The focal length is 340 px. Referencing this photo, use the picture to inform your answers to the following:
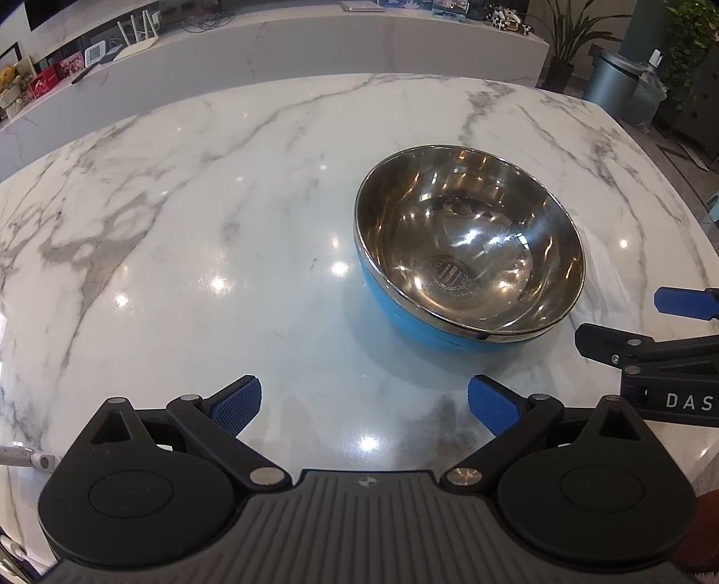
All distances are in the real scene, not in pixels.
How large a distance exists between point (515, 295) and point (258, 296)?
0.161 m

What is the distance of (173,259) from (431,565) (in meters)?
0.253

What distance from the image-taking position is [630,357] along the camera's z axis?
118mm

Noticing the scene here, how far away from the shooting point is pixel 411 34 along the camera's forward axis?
1019 millimetres

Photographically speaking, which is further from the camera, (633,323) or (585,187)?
(585,187)

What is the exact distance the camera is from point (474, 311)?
0.188 meters

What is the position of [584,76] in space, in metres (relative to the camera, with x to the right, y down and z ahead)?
(1.302, -1.334, 1.347)

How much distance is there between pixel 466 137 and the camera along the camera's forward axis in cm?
32.2

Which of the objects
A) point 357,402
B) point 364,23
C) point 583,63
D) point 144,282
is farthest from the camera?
point 583,63

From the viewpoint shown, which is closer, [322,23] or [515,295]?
[515,295]

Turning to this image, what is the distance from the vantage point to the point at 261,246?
0.765 ft

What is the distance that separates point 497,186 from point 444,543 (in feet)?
0.668

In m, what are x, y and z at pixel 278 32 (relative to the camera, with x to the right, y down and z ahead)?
(-0.329, -1.002, 0.929)

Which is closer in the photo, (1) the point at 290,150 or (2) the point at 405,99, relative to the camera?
(1) the point at 290,150

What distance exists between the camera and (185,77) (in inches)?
38.42

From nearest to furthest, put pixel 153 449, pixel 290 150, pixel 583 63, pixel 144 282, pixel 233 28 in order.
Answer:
pixel 153 449
pixel 144 282
pixel 290 150
pixel 233 28
pixel 583 63

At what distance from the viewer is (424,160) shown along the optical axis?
19.1 centimetres

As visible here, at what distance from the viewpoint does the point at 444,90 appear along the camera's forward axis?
1.256 feet

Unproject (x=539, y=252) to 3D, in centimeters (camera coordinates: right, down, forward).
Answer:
(10.5, -2.8, 18.3)

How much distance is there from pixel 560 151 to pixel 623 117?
1785mm

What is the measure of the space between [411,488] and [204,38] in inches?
56.58

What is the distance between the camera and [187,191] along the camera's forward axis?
0.854 ft

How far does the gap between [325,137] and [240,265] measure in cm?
16.5
